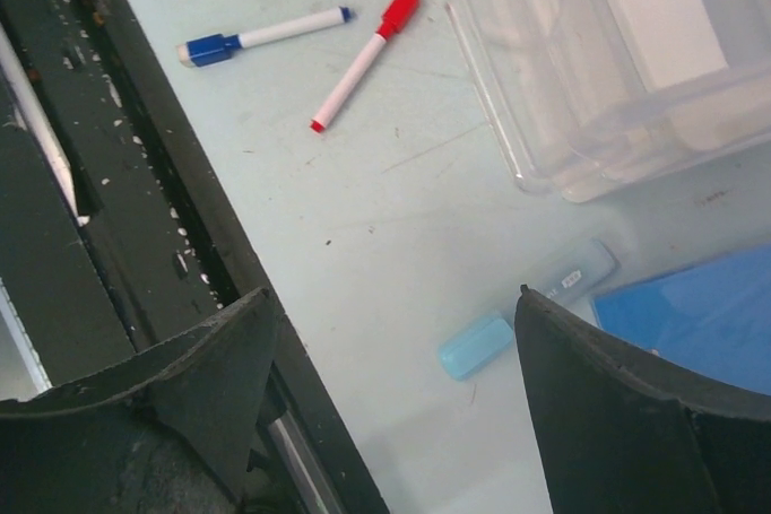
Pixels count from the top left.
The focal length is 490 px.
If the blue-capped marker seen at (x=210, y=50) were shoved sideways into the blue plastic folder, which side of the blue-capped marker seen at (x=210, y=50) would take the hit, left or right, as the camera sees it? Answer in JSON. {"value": "right"}
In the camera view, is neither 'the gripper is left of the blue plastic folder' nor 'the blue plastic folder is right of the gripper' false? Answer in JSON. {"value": "yes"}
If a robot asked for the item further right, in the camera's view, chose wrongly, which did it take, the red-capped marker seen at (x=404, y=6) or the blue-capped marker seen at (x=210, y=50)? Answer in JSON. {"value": "the blue-capped marker"}
